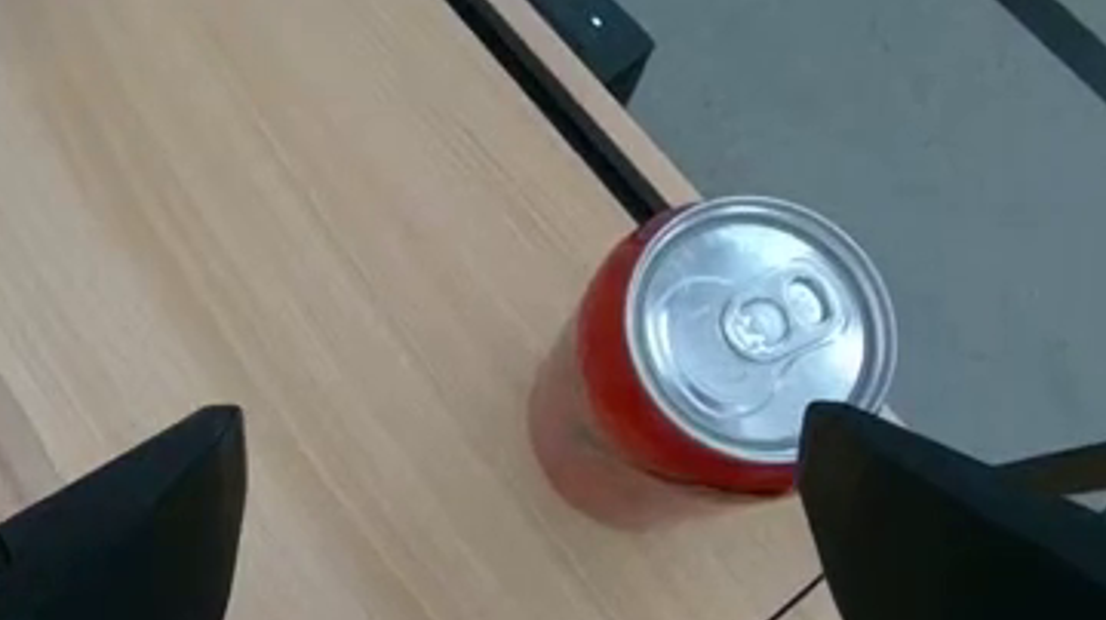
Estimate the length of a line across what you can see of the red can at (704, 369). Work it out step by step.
True size ≈ 6.4 cm
Edge pixels: (622, 452), (843, 231)
Size in pixels = sqrt((843 - 622)^2 + (452 - 231)^2) = 313 px
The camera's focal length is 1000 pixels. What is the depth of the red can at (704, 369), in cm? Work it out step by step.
Depth = focal length * true size / size in pixels = 1000 * 6.4 / 313 = 20.4 cm
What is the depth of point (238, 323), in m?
0.320
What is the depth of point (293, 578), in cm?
29.6
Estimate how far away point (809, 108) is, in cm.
132.7
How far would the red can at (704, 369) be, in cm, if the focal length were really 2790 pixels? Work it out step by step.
Depth = focal length * true size / size in pixels = 2790 * 6.4 / 313 = 57.0 cm
